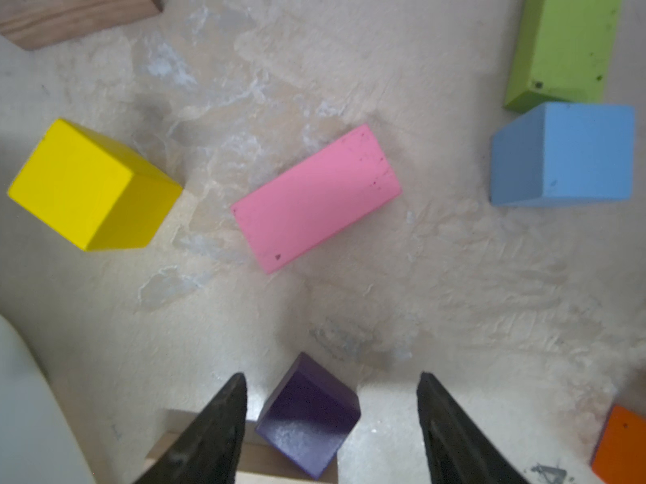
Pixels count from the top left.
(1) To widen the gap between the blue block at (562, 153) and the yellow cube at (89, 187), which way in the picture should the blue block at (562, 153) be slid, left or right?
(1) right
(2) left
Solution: 1
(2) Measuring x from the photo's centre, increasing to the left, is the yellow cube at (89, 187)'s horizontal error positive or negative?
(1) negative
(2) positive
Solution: 2
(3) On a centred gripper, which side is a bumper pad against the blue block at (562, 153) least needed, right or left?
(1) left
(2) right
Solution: 1
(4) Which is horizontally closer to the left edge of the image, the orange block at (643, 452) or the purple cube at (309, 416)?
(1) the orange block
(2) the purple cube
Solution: 2
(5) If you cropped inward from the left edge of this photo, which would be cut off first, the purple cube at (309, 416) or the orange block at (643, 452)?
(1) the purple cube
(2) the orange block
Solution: 1
